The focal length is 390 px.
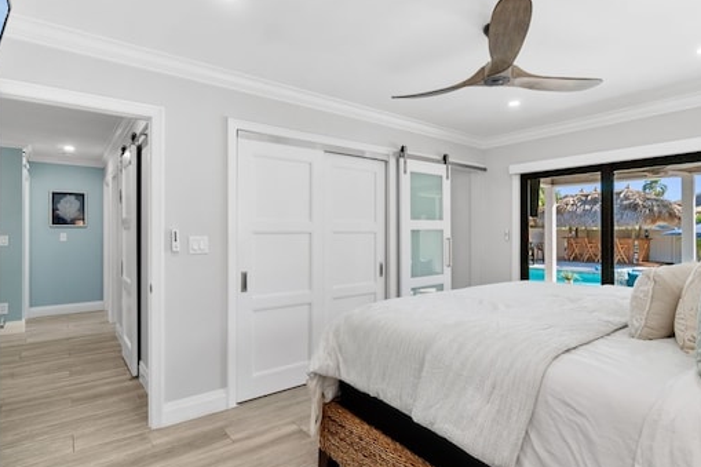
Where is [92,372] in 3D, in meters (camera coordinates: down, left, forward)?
(1.28, 2.36, 3.79)

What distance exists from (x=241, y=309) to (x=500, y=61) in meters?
2.47

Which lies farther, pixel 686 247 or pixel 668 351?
pixel 686 247

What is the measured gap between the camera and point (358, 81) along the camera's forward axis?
122 inches

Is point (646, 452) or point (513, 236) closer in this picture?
point (646, 452)

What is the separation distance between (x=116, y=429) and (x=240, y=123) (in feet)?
7.52

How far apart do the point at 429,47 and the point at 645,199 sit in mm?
2803

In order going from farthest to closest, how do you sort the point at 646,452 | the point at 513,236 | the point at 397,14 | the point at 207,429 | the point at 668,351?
the point at 513,236 → the point at 207,429 → the point at 397,14 → the point at 668,351 → the point at 646,452

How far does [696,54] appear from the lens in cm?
242

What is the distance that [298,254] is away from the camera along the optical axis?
134 inches

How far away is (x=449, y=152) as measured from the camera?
455cm

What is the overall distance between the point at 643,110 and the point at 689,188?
82cm

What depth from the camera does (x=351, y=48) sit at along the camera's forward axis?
100 inches

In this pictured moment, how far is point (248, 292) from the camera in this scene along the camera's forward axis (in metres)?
3.14

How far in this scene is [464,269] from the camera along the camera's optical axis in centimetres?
510

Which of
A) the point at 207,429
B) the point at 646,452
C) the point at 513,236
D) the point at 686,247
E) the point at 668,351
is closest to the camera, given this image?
the point at 646,452

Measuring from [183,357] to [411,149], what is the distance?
9.47 ft

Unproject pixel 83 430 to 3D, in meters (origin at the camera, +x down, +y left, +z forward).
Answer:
(1.30, 1.75, 2.72)

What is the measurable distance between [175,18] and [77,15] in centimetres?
53

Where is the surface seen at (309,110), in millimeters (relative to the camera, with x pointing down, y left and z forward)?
(-1086, 353, 3462)

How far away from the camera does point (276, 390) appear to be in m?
3.29

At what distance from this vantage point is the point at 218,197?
9.82ft

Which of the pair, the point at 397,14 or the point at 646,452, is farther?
the point at 397,14
